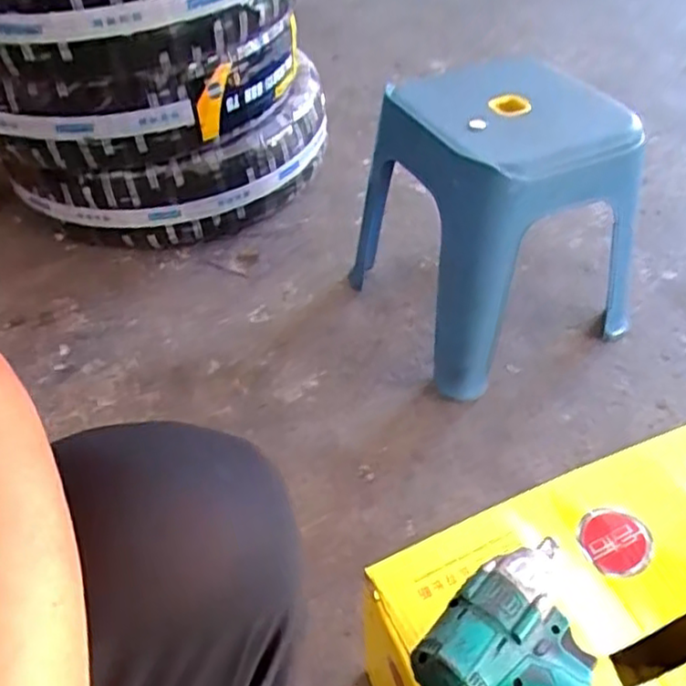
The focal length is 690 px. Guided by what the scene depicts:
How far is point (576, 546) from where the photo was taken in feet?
1.81

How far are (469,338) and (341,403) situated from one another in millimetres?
188

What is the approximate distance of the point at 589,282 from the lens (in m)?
1.08

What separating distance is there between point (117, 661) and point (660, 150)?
1.36 m

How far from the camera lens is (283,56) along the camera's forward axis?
1.07m

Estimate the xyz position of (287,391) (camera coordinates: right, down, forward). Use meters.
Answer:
(-0.075, 0.066, 0.933)

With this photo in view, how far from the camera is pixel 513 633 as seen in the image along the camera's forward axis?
44.3 centimetres

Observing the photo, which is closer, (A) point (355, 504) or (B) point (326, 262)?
(A) point (355, 504)

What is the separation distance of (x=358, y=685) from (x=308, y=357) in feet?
1.46

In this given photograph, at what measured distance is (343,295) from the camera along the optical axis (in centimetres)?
104.9

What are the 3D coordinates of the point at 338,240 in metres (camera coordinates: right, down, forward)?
(-0.007, -0.168, 1.127)

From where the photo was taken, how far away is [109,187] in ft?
3.51

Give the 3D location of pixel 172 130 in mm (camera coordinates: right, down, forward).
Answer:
(-242, -301, 980)

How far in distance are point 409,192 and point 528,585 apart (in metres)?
0.94

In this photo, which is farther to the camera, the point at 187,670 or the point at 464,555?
the point at 464,555

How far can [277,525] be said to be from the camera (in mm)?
293

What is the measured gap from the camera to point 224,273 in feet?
3.58

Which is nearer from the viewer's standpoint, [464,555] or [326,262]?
[464,555]

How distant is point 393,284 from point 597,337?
30.6 cm

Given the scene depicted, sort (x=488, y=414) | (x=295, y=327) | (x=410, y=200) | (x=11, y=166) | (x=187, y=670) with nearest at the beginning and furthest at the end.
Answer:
(x=187, y=670), (x=488, y=414), (x=295, y=327), (x=11, y=166), (x=410, y=200)

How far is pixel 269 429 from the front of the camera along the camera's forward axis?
0.90 m

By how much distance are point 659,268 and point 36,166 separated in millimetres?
1011

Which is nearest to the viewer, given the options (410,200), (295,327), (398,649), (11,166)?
(398,649)
